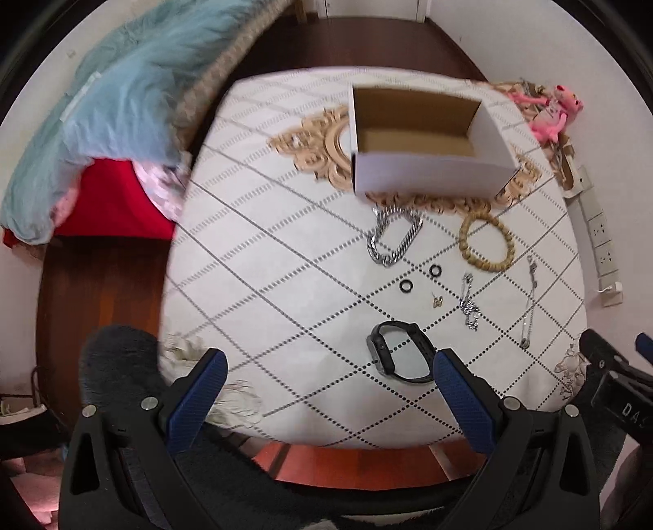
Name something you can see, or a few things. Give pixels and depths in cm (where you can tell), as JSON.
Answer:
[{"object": "bench", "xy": [286, 245], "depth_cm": 25.6}, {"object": "chain", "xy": [394, 241]}, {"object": "bead bracelet", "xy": [488, 243]}, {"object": "watch", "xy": [400, 357], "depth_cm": 22.0}, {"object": "empty box", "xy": [425, 143], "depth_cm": 27.5}]

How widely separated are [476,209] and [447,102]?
0.14 meters

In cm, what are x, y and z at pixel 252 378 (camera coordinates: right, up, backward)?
(-7.6, -10.0, -22.5)

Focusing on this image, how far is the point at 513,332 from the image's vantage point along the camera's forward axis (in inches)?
8.39

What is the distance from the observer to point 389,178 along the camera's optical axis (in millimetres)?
237

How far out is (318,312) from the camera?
0.24m

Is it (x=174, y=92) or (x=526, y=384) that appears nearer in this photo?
(x=526, y=384)

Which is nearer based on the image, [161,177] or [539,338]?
[539,338]

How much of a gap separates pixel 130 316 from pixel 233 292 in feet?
2.64

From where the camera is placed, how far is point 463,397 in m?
0.08

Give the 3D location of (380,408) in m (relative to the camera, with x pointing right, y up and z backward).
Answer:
(0.049, -0.124, -0.209)

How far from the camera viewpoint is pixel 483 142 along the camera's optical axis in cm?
23.9

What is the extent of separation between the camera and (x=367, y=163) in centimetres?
21.6

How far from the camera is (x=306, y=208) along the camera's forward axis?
265mm

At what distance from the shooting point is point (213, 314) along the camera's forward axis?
24.3cm

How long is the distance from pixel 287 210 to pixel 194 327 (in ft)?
0.55

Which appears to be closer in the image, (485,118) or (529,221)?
(485,118)

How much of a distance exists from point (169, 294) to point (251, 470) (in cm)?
21.7
